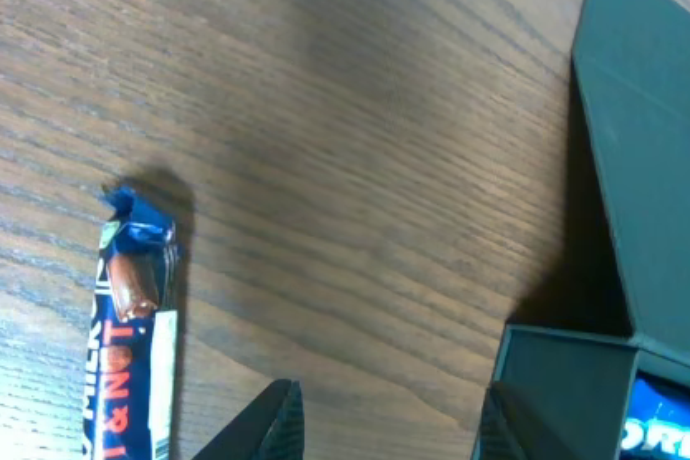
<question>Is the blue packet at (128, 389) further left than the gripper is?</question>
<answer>yes</answer>
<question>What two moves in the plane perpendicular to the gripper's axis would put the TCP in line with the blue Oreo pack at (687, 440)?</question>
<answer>Aligning the claw with the blue Oreo pack at (687, 440) in the tool frame takes 0.150 m right and 0.144 m down.</answer>
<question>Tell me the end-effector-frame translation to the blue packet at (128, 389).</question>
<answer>In the tool frame, the offset from the fingertips to the blue packet at (128, 389) is 0.087 m left, 0.060 m down and 0.066 m forward.</answer>
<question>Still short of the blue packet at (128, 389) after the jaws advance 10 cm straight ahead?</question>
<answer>no</answer>
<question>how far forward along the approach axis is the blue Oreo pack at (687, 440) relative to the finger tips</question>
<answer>It's 0.119 m.</answer>
